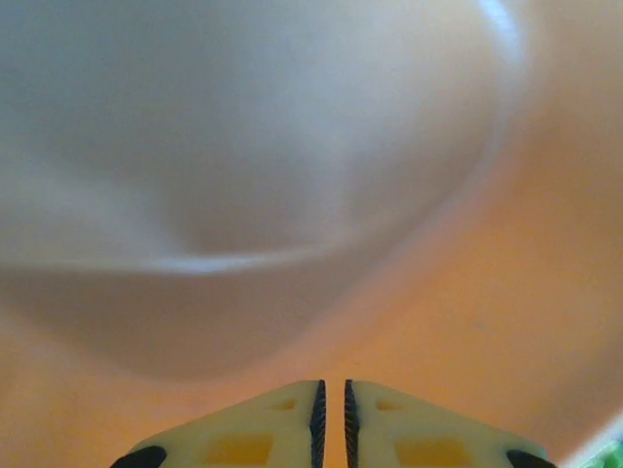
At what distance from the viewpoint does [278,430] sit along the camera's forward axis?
0.067 metres

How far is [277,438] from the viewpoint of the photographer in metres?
0.065

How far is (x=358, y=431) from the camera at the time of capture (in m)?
0.067

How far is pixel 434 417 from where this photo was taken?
7.0cm

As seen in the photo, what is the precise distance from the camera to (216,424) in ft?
0.227

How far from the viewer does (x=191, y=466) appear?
5.8 centimetres

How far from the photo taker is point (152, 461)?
0.192 ft

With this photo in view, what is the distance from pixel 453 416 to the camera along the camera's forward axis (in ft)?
0.229

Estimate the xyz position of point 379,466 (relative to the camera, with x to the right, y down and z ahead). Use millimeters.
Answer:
(9, 31, 57)

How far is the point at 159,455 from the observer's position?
6.0cm
